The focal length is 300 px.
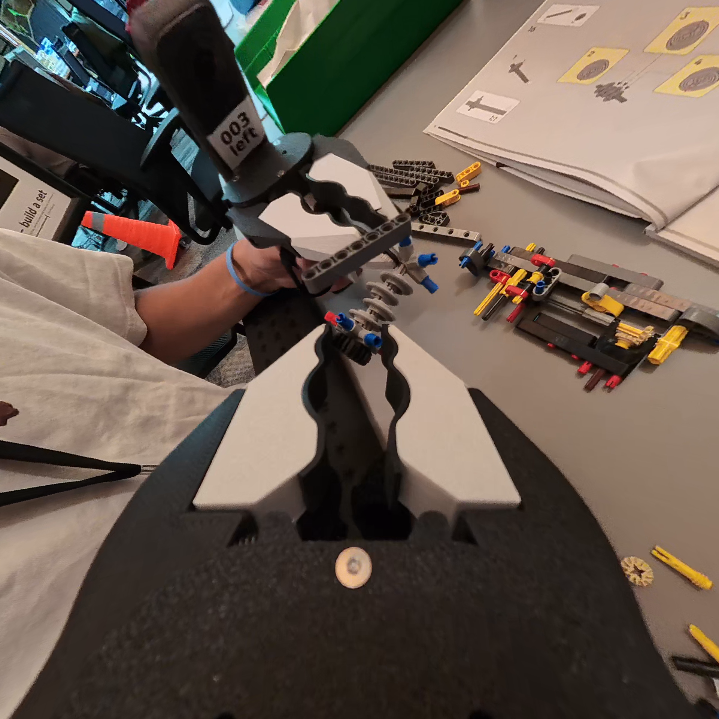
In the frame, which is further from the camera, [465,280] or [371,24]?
[371,24]

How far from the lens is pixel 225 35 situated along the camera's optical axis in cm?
16.6

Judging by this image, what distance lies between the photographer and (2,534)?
0.156 m

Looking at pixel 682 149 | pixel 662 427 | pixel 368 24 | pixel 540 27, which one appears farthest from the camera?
pixel 368 24

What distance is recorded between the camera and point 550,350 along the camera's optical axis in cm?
21.1

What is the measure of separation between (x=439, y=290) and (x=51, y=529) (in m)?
0.308

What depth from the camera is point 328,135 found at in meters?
0.431

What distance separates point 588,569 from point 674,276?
22.5 centimetres

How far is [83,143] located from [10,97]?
18.9 cm

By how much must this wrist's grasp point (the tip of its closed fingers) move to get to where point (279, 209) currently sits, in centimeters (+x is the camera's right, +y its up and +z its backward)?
(-4.9, 7.8, -3.5)

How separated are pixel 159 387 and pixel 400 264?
9.93 inches

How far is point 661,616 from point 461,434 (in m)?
0.178

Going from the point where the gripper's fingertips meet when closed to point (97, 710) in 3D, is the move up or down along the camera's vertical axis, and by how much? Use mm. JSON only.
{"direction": "down", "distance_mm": 58}

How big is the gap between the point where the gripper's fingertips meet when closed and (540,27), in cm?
39.5

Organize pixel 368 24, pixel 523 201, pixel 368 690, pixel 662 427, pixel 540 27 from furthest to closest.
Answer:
pixel 368 24 → pixel 540 27 → pixel 523 201 → pixel 662 427 → pixel 368 690

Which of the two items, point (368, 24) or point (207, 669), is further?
point (368, 24)

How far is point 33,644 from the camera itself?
0.458 feet

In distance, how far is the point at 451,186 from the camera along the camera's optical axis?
11.85 inches

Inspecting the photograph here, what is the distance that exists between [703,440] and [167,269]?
2840 mm

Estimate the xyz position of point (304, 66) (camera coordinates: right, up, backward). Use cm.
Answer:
(-6.5, 34.6, -35.7)

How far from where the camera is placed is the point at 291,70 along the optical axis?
1.161 feet

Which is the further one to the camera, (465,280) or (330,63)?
(330,63)

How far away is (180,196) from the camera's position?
1145 millimetres

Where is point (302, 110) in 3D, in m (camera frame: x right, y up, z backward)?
(-0.074, 0.323, -0.392)

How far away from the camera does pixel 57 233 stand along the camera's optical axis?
55.1cm

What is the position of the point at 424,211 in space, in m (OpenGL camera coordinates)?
(0.065, 0.148, -0.302)

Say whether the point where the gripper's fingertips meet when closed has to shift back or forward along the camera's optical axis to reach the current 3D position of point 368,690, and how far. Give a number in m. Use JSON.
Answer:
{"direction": "back", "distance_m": 0.114}
